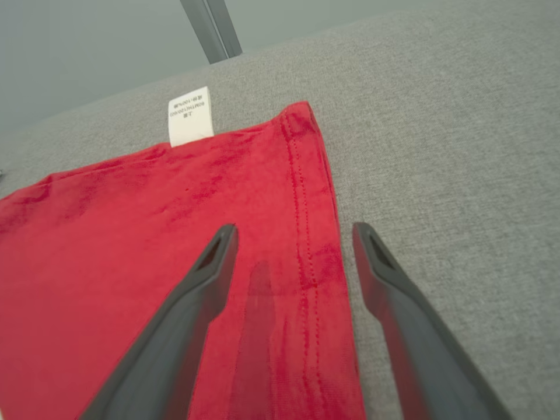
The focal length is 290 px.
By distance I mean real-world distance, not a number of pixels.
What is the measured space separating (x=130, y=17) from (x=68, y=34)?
11.4cm

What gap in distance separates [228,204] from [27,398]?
0.397 ft

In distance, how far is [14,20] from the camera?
1.432 ft

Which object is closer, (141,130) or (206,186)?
(206,186)

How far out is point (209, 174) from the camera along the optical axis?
0.167 metres

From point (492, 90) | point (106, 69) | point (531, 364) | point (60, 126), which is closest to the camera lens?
point (531, 364)

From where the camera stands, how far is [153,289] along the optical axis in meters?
0.133

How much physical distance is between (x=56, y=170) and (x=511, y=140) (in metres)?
0.296

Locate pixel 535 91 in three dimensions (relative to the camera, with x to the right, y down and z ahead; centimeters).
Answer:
(14.2, -6.6, 15.1)

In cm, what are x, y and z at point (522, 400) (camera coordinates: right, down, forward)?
(7.4, 5.8, 8.3)

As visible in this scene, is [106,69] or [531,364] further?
[106,69]

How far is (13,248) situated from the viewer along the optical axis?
0.174 meters

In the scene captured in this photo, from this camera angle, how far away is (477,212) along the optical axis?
4.65 inches

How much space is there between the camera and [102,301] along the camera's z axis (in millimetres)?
136

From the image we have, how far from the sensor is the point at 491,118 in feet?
0.480

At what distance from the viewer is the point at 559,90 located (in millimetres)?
149

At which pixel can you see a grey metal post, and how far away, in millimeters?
[211, 29], 493 millimeters

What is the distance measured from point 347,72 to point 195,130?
11.5cm
